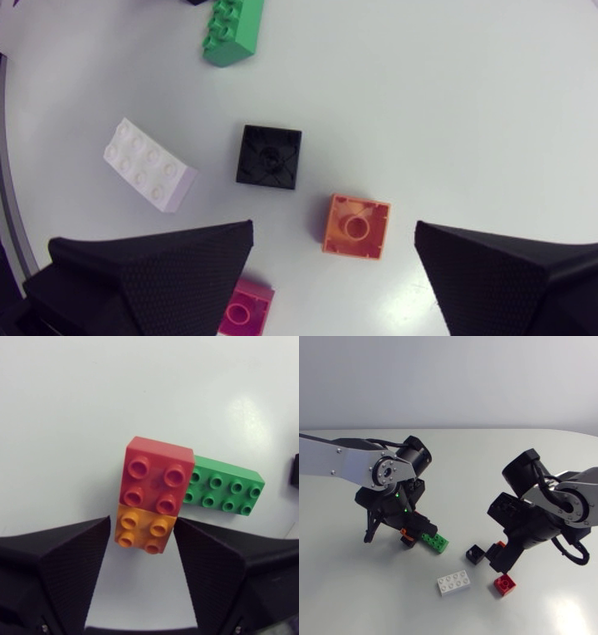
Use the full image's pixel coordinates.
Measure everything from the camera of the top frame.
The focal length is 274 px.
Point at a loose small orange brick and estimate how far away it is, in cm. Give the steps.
Position in the image: (358, 226)
Opposite edges: (327, 222), (385, 233)
Span in pixels = √((385 − 327)² + (233 − 222)²) = 59 px
Physical span ≈ 3.2 cm
Depth = focal length × physical span / span in pixels = 274 × 3.2 / 59 = 14.9 cm
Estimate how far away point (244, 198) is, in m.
0.156
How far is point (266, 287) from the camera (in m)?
0.148
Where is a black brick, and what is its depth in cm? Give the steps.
Position in the image: (269, 156)
Opposite edges: (265, 186), (272, 127)
Span in pixels = √((272 − 265)² + (186 − 127)²) = 59 px
Physical span ≈ 3.2 cm
Depth = focal length × physical span / span in pixels = 274 × 3.2 / 59 = 14.9 cm
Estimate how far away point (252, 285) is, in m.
0.139
